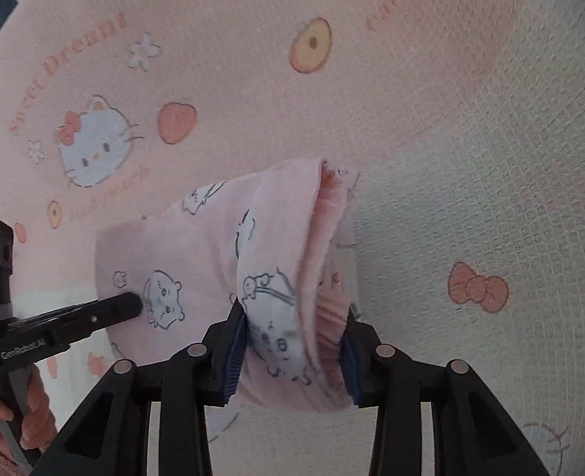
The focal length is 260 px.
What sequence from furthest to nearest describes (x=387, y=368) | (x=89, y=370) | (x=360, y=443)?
(x=89, y=370) > (x=360, y=443) > (x=387, y=368)

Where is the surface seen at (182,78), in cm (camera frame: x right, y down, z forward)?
(-16.4, -24.2, 30.6)

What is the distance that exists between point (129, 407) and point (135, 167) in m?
0.353

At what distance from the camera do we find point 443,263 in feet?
0.572

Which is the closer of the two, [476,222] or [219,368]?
[219,368]

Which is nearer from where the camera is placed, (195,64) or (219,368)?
(219,368)

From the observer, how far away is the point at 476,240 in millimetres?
170

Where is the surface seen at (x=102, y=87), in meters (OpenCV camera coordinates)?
(-0.314, -0.252, 0.282)

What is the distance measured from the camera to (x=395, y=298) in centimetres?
17.7

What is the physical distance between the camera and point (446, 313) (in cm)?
16.2

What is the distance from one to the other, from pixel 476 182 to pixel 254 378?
0.718 ft

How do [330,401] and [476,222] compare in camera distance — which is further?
[476,222]

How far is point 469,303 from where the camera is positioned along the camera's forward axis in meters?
0.158

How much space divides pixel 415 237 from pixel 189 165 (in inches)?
9.95

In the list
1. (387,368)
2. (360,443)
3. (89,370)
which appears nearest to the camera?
(387,368)

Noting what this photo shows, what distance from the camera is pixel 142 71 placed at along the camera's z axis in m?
0.285

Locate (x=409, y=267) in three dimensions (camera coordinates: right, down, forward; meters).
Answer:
(0.089, 0.022, 0.181)

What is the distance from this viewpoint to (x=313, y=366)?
0.089 m

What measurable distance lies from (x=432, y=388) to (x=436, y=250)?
141mm

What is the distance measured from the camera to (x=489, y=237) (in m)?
0.166

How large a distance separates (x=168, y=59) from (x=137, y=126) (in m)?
0.123

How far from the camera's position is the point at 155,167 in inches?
11.75

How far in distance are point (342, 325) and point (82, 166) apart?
0.519 m
